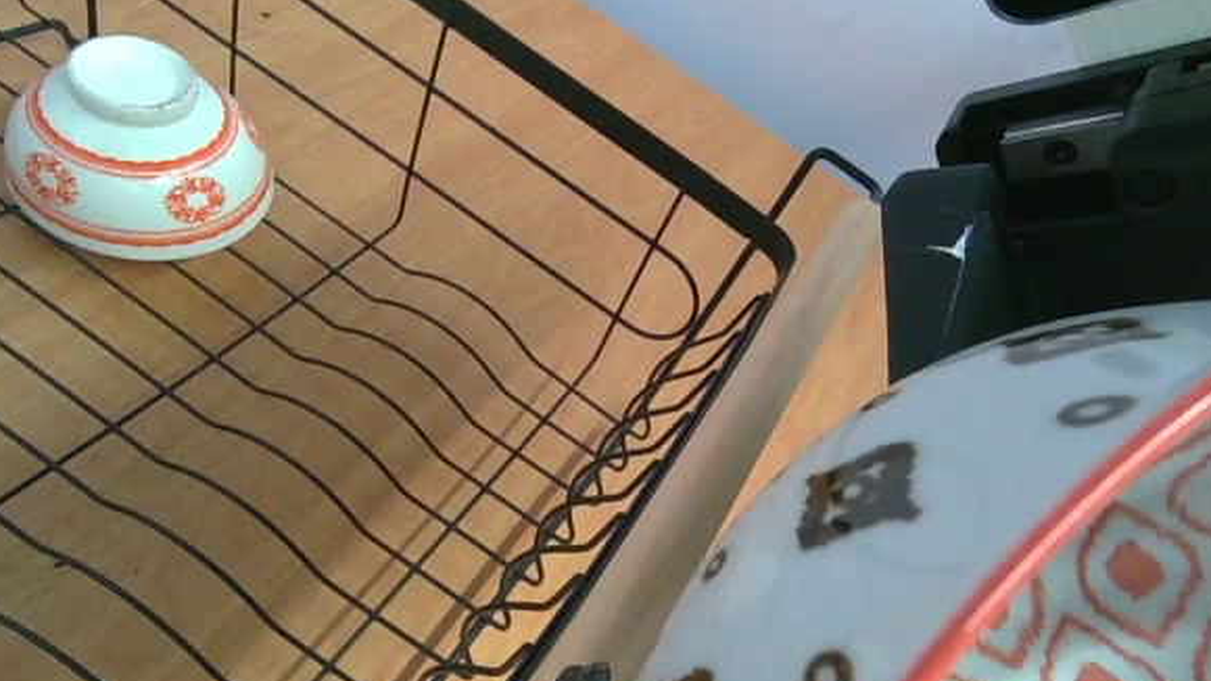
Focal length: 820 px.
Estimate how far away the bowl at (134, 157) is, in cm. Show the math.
True span: about 9.9 cm
Opposite edges: (58, 239), (212, 86)
Apparent span = sqrt((212 - 58)^2 + (239 - 86)^2) = 217 px
Distance = focal length * true span / apparent span = 820 * 9.9 / 217 = 37.4 cm
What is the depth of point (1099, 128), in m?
0.130
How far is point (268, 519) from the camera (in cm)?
34.0
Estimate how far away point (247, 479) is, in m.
0.356
